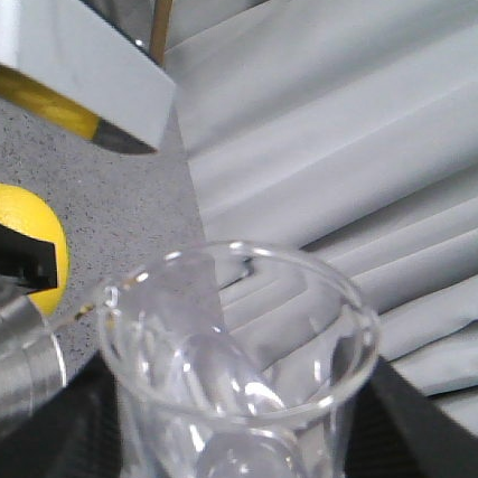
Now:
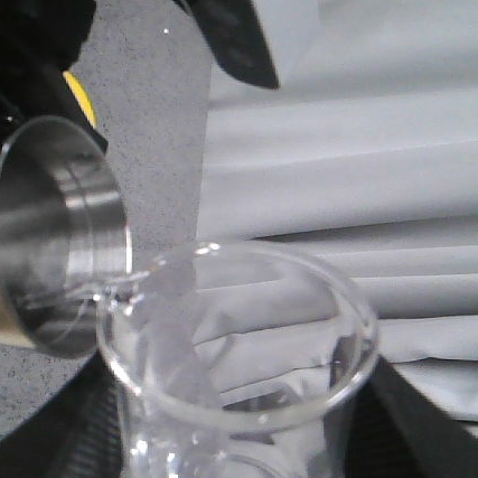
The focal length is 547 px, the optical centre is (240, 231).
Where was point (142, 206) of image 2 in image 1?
hidden
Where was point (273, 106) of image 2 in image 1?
[247, 134]
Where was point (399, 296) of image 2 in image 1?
[423, 270]
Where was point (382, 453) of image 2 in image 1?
on the gripper
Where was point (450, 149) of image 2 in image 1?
[422, 113]
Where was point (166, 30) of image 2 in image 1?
hidden
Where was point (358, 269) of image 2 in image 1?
[376, 258]
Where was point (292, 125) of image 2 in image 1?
[269, 145]
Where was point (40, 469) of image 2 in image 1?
on the gripper
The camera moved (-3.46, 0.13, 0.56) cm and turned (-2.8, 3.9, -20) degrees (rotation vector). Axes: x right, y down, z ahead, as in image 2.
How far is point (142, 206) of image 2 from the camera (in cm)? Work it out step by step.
In image 1: hidden, so can't triangulate
Depth by eye ≈ 52.5 cm
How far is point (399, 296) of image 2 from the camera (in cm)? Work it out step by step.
In image 1: (423, 270)
Lens distortion: small
Without the rotation = (423, 270) rotated by (2.8, -3.9, 20) degrees = (363, 296)
Shift in x = 363 − 399 = -36 px
Pixels from centre = 363 − 240 = 123 px
Depth = (focal length × move right − pixels from centre × move ahead) / shift = (547 × (-3.46) − 123 × 0.56) / (-36) = (-1892.62 − 68.88) / (-36) = -1961.5 / (-36) = 54.5 cm
